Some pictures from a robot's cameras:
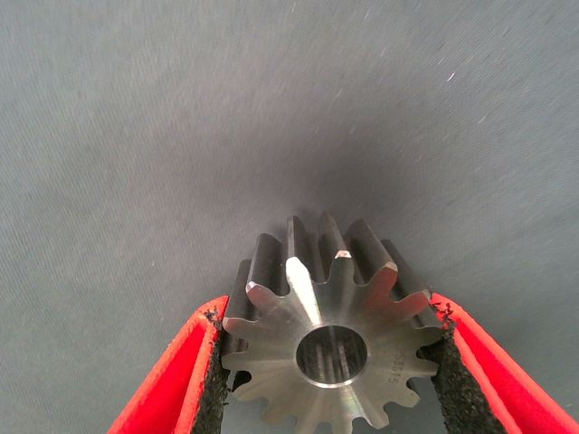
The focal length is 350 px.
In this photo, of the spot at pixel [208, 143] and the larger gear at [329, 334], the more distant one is the spot at pixel [208, 143].
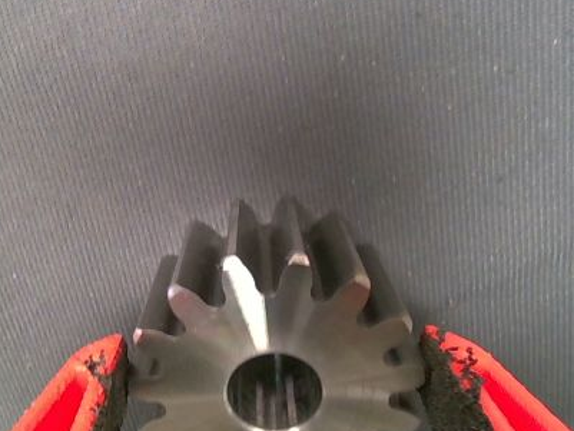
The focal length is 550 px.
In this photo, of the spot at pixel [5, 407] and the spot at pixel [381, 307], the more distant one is the spot at pixel [5, 407].
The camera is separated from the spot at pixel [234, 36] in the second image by 9.5cm.
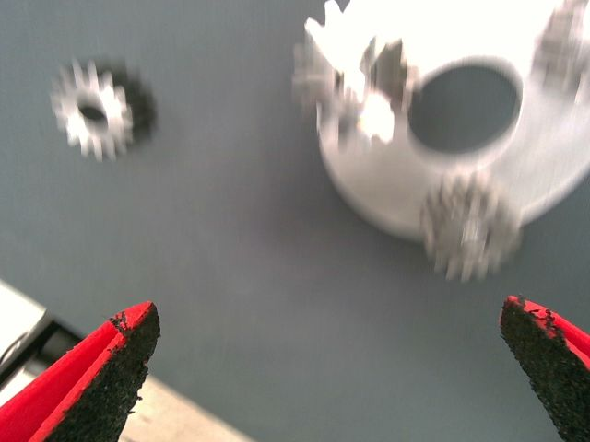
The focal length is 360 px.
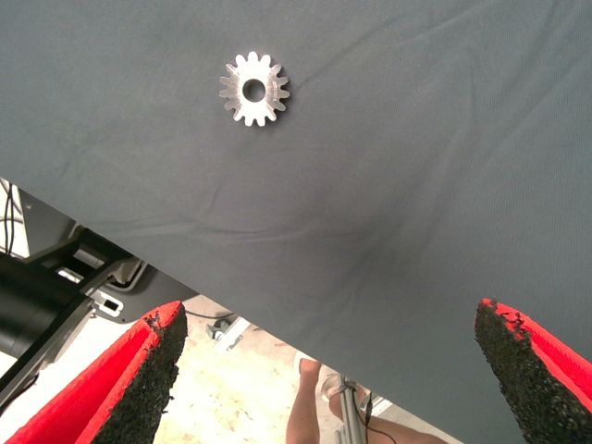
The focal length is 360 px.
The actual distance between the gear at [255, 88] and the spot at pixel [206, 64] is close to 4.0cm.
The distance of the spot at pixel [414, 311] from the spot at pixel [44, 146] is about 36.8cm.
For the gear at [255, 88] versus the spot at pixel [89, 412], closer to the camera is the spot at pixel [89, 412].
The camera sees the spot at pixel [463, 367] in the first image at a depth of 6.9cm.
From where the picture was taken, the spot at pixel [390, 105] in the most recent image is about 27.8cm away.
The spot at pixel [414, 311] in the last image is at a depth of 35.8cm.
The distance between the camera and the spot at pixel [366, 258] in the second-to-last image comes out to 20.8cm.
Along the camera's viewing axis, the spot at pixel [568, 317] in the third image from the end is 12.0cm out.
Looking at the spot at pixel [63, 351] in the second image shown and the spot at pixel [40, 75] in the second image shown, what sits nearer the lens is the spot at pixel [40, 75] in the second image shown.
